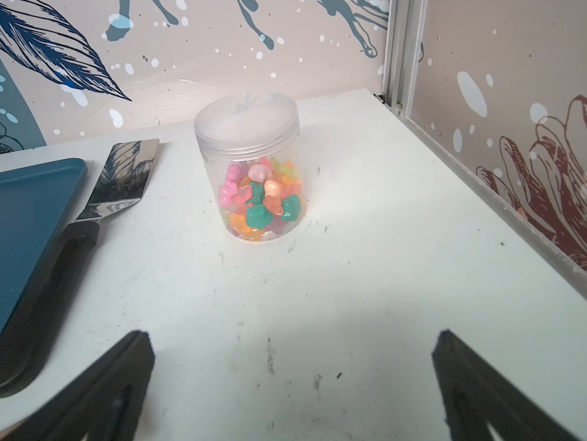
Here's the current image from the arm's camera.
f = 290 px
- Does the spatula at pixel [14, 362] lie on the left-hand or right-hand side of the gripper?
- left
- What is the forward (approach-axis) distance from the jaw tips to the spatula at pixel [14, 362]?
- 0.056 meters
